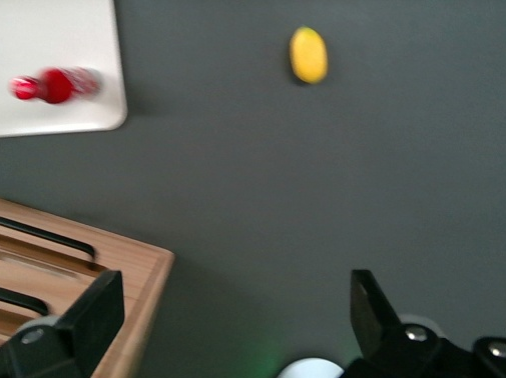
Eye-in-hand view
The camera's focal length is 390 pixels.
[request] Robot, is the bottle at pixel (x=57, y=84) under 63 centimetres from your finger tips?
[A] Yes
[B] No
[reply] A
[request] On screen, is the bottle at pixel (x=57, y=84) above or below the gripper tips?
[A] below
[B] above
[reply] B
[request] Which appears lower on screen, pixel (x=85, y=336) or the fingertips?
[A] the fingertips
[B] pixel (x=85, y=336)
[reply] B
